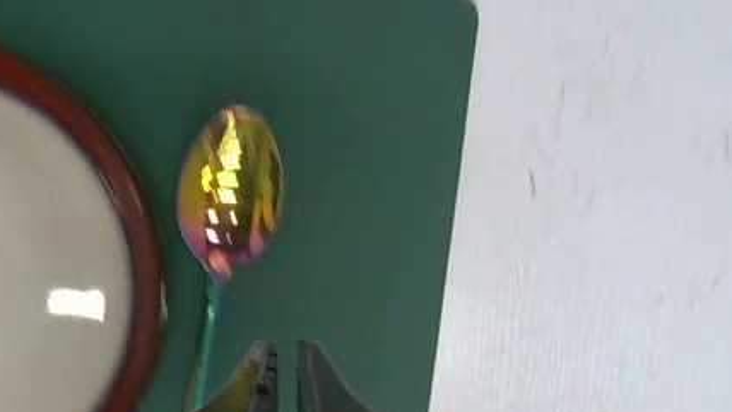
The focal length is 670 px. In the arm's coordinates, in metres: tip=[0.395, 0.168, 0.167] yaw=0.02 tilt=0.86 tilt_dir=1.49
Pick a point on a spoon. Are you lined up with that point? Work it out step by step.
Spoon: at (231, 173)
Spot straight below the gripper: (251, 307)
Offset right in the image: about -0.010 m
Offset up in the image: about 0.054 m
Image right, in the arm's axes = (cos(yaw), sin(yaw)) = (cos(0.02), sin(0.02)) = (1.000, 0.020)
Image up, in the arm's axes = (-sin(yaw), cos(yaw)) = (-0.020, 1.000)
Move = offset right * image right + offset up * image up = -0.010 * (1.000, 0.020) + 0.054 * (-0.020, 1.000) = (-0.011, 0.054) m
Goal = tip + move = (0.395, 0.168) + (-0.011, 0.054) = (0.384, 0.222) m
Length of the move = sqrt((-0.011)^2 + 0.054^2) = 0.055 m
Lined up (within 0.02 m)? 0.055 >= 0.02, so no
